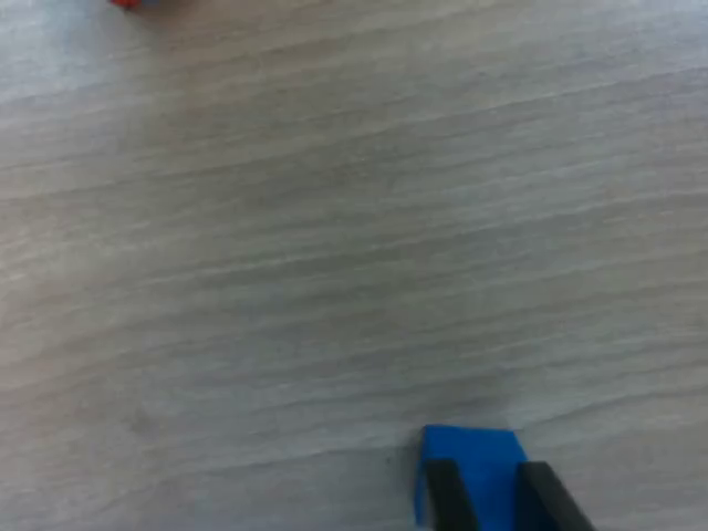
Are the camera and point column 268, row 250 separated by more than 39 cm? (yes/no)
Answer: No
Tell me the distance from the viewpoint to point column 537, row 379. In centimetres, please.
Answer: 18.3
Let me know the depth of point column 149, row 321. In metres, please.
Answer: 0.180
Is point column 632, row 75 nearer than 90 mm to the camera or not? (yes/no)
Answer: No
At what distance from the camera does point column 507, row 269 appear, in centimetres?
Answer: 17.7
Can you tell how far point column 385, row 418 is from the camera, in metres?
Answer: 0.185
